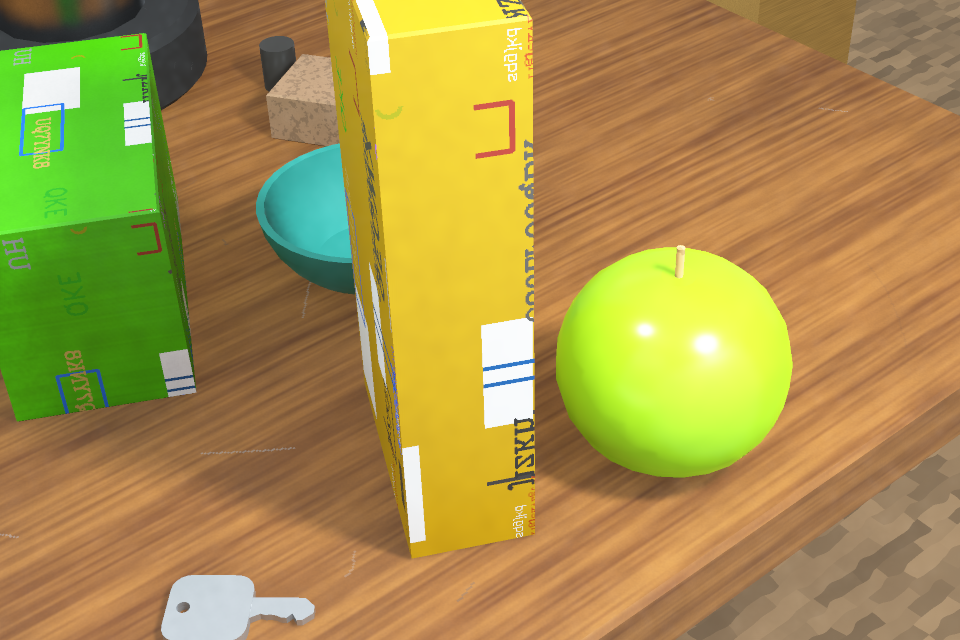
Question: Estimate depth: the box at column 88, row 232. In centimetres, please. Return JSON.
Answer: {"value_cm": 43.6}

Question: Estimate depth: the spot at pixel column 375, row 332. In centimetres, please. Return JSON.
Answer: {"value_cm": 41.3}

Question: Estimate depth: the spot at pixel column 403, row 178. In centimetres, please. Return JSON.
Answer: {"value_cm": 33.9}

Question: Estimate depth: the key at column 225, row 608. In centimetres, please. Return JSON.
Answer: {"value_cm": 40.5}

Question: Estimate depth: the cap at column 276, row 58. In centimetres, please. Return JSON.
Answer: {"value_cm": 63.3}

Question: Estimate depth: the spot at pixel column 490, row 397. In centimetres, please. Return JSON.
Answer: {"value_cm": 38.9}

